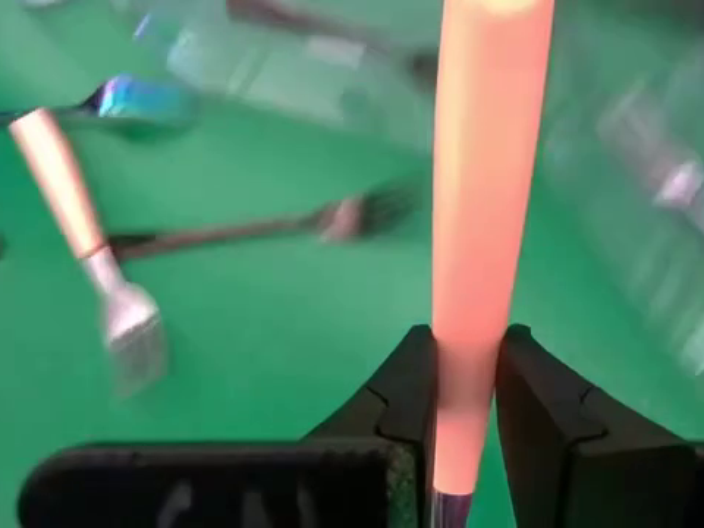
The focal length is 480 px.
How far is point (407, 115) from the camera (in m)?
0.304
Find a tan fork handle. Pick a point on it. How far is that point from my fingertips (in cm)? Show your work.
Where the fingertips would meet: at (466, 347), depth ≈ 10.9 cm
Tan fork handle: at (40, 138), depth ≈ 30.0 cm
Ahead = object depth - fingertip depth = 30.0 - 10.9 = 19.1 cm
Right of the fingertips ≈ -25.4 cm
Down from the fingertips ≈ -10.0 cm
Total distance = √(ahead² + right² + down²) = √(19.1² + (-25.4)² + (-10.0)²) = 33.3 cm
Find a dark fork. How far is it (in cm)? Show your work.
Location: (357, 217)
Edge pixels: (117, 257), (414, 207)
Apparent size = √((414 - 117)² + (257 - 207)²) = 301 px
True size ≈ 18.1 cm
Distance from the camera = focal length · true size / apparent size = 480 · 18.1 / 301 = 28.9 cm
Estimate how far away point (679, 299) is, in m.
0.245
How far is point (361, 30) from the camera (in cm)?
33.2
